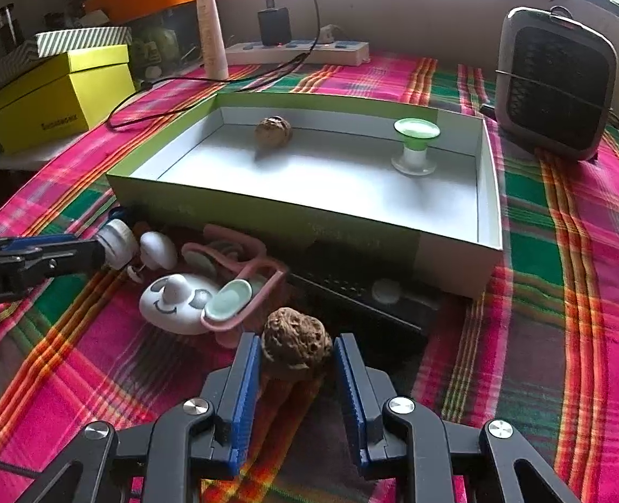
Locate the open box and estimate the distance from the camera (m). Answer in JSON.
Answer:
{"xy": [297, 216], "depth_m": 0.156}

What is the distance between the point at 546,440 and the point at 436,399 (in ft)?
0.19

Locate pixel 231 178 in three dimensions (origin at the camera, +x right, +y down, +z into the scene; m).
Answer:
(-0.057, -0.054, 0.235)

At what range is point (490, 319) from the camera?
0.14 metres

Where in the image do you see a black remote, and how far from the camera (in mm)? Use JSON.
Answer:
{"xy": [365, 297], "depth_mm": 133}

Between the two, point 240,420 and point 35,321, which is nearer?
point 240,420

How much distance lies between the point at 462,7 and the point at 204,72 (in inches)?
18.69

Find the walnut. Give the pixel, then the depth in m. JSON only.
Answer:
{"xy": [297, 348], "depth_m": 0.116}

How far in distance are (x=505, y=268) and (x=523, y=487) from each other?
0.14 metres

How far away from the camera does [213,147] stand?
27.3 cm

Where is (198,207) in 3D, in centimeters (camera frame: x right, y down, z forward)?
(-6.2, -2.5, 17.9)

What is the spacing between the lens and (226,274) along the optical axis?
15.8 centimetres

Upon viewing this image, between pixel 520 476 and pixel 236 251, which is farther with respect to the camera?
pixel 236 251

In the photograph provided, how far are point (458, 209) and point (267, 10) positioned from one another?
46.3 cm

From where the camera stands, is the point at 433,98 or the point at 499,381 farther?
the point at 433,98

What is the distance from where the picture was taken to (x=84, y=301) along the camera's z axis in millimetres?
167

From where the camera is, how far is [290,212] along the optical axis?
15.5cm

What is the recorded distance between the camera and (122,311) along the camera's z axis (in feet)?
0.53

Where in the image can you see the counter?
(592, 276)

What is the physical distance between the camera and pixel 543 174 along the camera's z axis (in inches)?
8.74

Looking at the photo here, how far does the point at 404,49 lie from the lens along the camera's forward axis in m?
0.52
